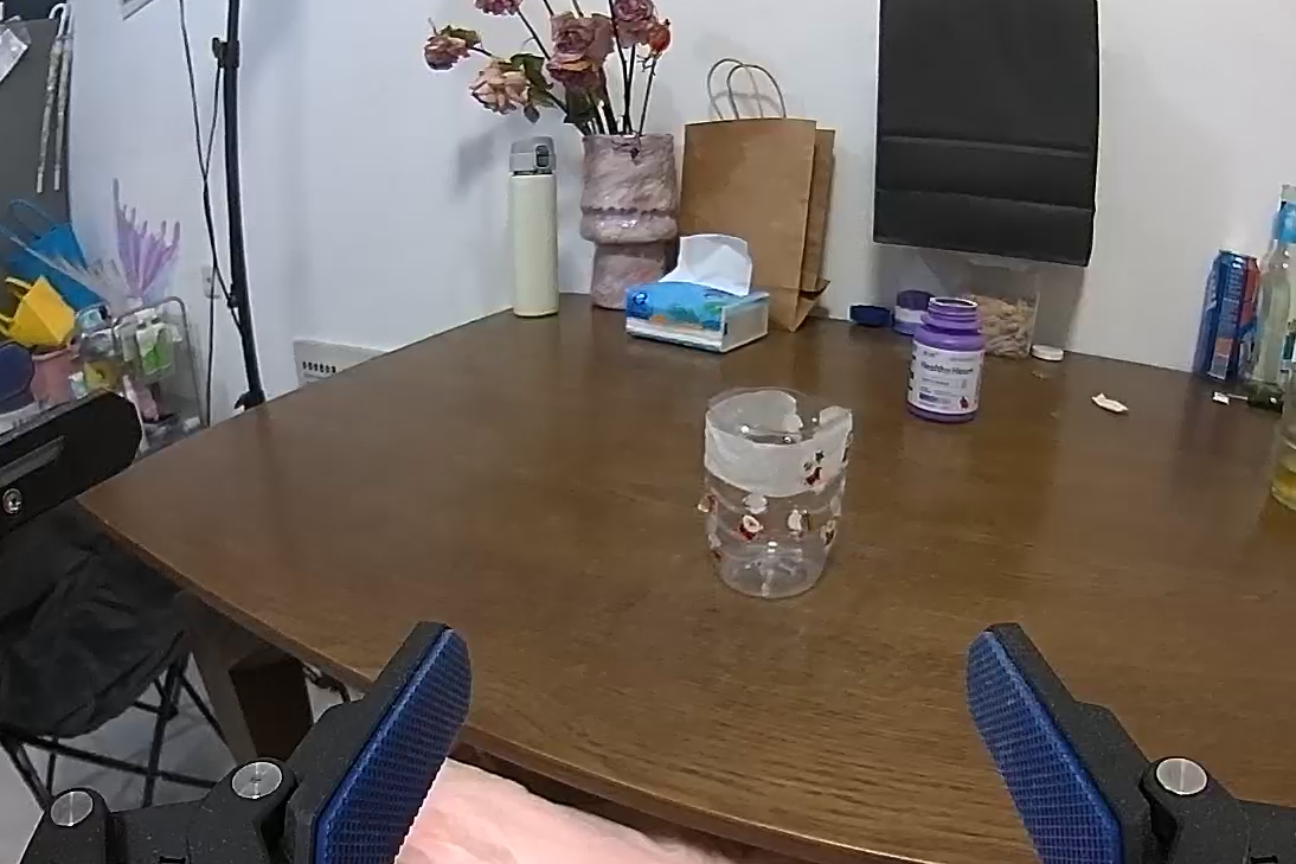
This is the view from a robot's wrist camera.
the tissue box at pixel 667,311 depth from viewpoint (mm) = 779
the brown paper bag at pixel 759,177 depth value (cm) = 86.0
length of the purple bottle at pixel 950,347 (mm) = 103
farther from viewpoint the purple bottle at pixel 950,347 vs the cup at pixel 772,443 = purple bottle
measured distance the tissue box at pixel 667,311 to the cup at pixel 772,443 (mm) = 480
